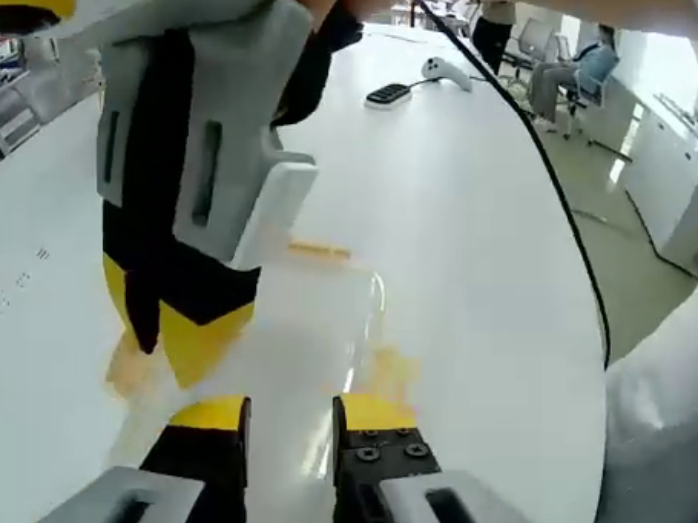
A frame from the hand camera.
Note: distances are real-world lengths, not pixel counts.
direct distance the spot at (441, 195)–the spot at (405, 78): 17.4 inches
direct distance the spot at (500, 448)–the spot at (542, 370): 2.9 inches
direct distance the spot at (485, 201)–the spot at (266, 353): 11.2 inches
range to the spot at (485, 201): 13.7 inches
